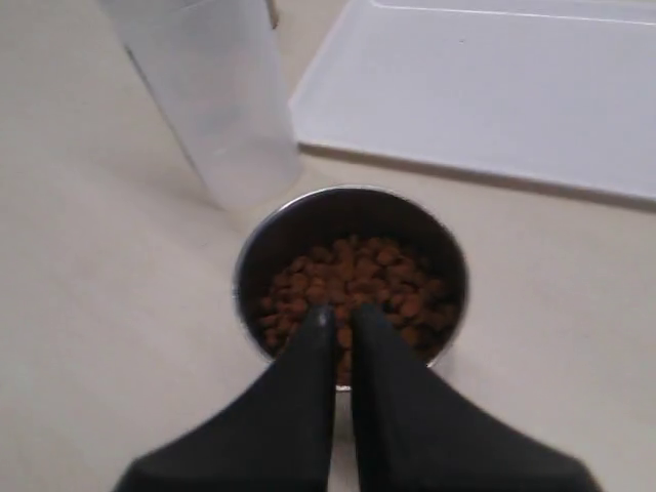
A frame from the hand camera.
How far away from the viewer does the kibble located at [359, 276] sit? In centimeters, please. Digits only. 20.4
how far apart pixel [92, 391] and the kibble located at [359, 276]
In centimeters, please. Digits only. 14.5
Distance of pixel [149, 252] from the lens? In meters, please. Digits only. 0.294
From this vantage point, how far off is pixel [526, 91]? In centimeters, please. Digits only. 34.7
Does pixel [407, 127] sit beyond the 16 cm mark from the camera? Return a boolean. true
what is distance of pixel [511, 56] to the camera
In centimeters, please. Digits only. 37.2
